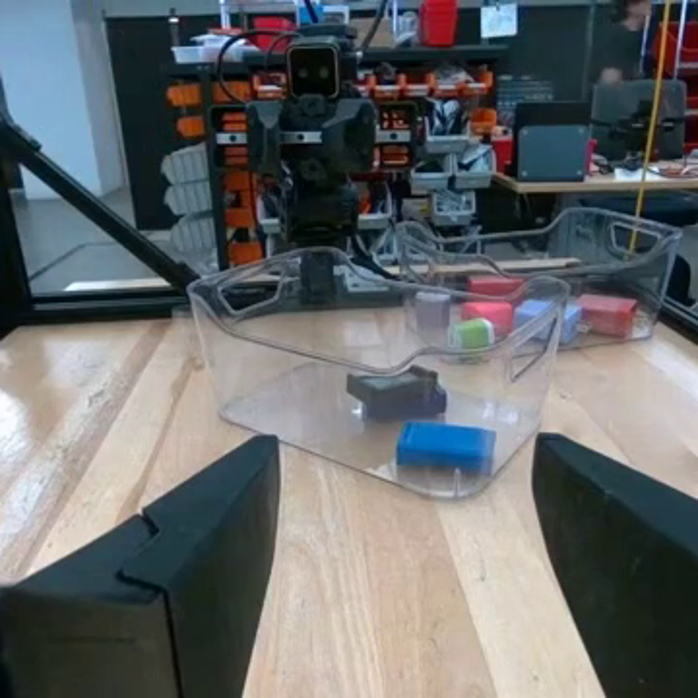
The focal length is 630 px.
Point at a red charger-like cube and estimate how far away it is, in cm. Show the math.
Location: (605, 311)
Edges: (582, 311), (632, 319)
Span in the image = sqrt((632 - 582)**2 + (319 - 311)**2) = 51 px
Real span ~ 5.1 cm
Depth = focal length * real span / span in the image = 630 * 5.1 / 51 = 63.0 cm
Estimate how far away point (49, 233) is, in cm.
464.8
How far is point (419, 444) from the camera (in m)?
0.40
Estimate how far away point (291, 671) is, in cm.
27.4
